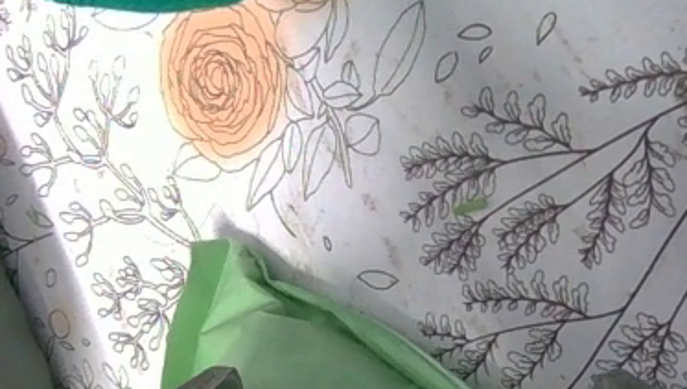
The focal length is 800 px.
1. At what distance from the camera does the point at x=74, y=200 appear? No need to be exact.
23cm
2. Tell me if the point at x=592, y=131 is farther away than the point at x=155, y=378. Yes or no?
No
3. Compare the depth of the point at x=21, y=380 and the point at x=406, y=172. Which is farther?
The point at x=21, y=380
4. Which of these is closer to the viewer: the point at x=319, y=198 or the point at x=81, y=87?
The point at x=319, y=198
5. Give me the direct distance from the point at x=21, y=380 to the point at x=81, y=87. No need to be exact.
8cm
